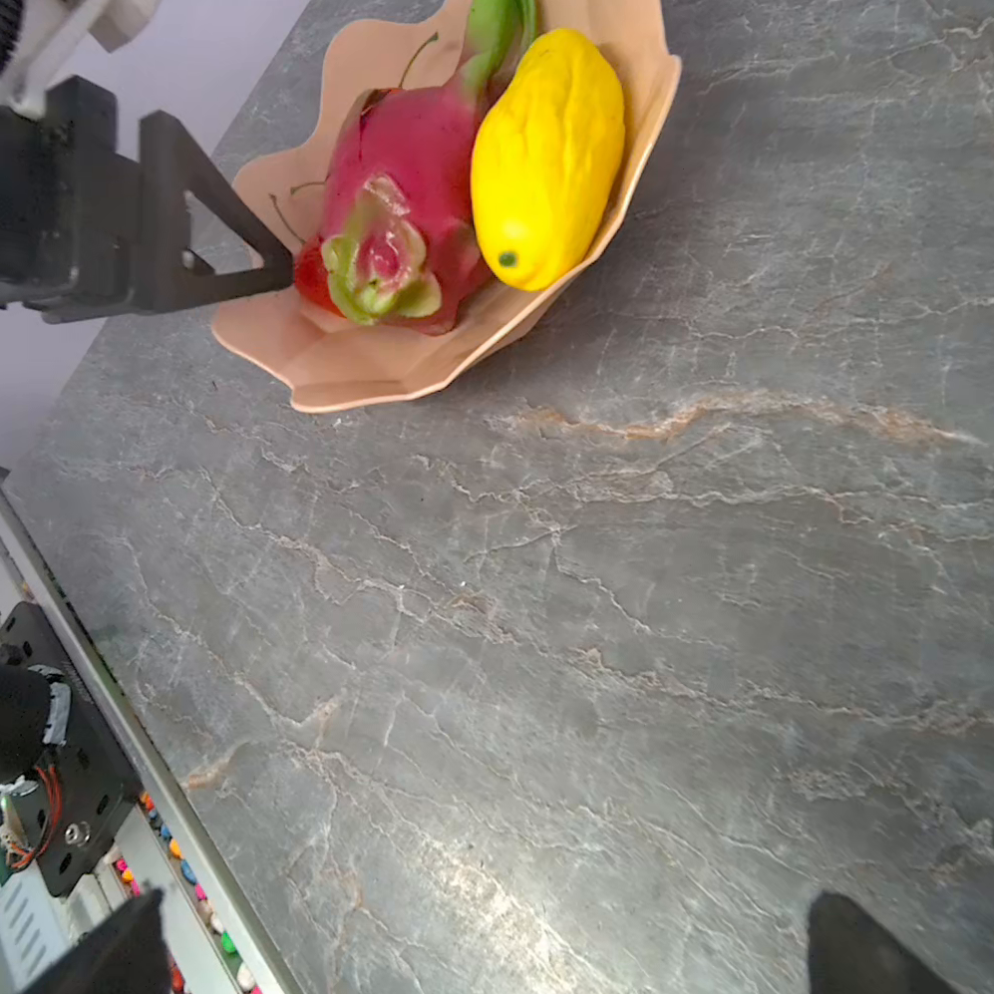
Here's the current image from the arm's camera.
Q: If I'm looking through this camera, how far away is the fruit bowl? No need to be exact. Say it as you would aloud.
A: Thirty-four centimetres
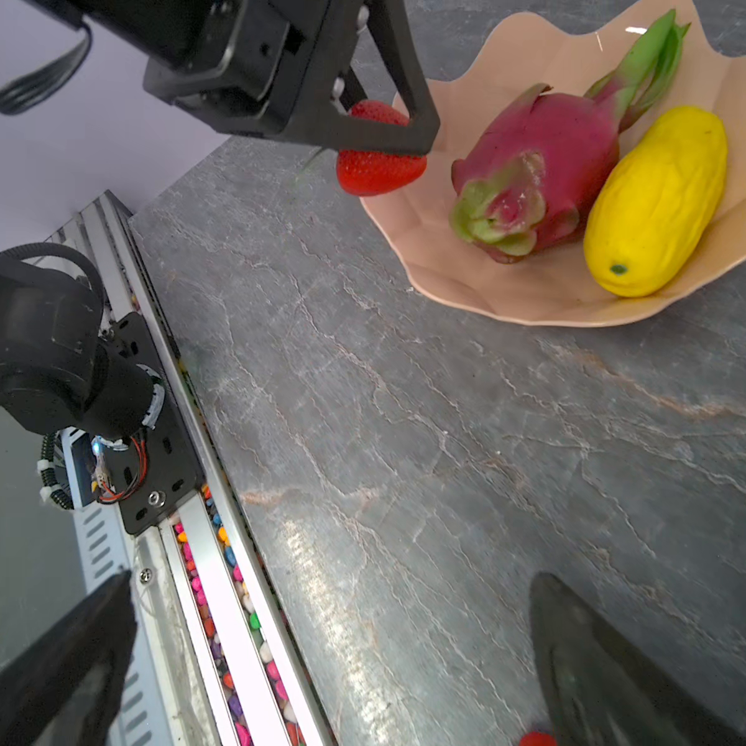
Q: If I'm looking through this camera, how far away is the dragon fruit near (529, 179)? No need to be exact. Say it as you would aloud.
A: Twenty-four centimetres
